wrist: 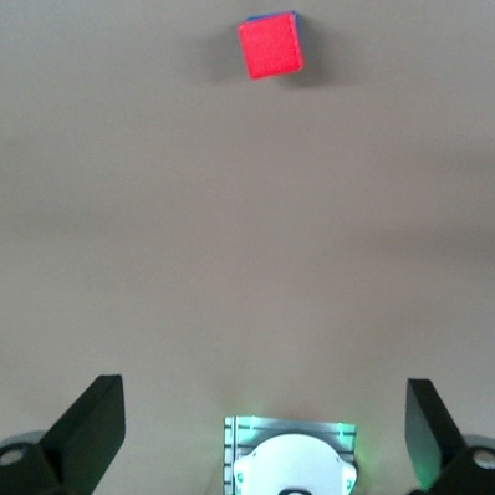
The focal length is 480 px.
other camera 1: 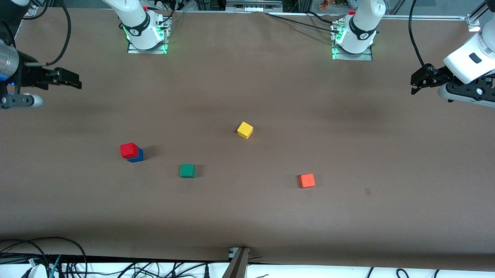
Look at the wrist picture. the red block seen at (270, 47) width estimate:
6 cm.
